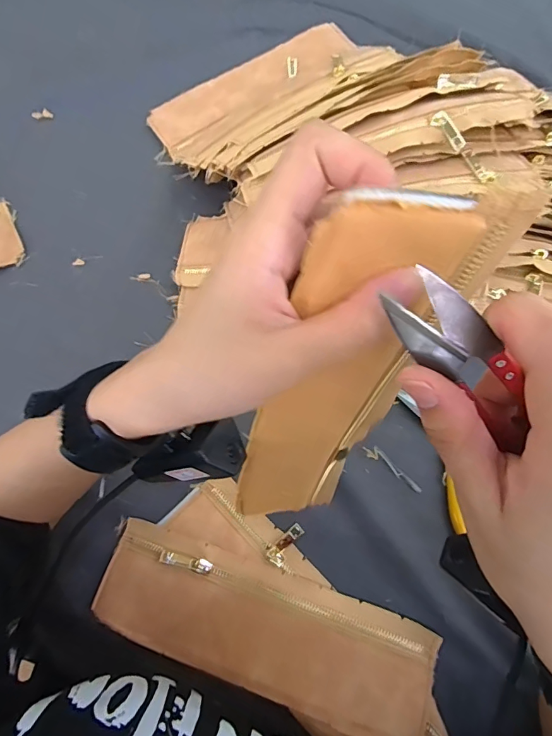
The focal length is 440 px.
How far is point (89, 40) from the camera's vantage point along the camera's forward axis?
533 mm

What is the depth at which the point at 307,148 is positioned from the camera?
13.7cm

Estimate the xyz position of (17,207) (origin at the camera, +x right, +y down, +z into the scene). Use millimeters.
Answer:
(-271, -167, 466)

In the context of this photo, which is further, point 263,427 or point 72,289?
point 72,289

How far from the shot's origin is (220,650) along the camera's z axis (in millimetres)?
304

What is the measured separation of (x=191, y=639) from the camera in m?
0.309

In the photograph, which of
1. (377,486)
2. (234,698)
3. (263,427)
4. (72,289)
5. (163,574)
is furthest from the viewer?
(72,289)

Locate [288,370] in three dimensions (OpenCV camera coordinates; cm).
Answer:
(0.5, 0.1, 15.6)

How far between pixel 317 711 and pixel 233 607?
0.088 metres

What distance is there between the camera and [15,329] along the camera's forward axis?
41.9 cm

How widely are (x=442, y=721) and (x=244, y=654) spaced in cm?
14.8

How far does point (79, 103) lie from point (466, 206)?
54.0cm

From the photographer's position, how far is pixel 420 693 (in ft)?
0.984

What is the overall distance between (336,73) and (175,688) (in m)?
0.547

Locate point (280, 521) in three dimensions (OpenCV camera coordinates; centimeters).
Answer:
(0.4, 12.2, 34.4)

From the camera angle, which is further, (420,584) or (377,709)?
(420,584)

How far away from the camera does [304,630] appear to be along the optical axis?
1.003 feet

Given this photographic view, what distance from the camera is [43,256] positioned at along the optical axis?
44.3 centimetres

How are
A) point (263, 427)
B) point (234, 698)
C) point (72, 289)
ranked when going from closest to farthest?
point (263, 427) < point (234, 698) < point (72, 289)

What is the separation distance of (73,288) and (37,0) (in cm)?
39.1

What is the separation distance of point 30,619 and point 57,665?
0.039 meters

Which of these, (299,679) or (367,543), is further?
(367,543)

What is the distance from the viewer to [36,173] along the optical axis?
1.592 feet
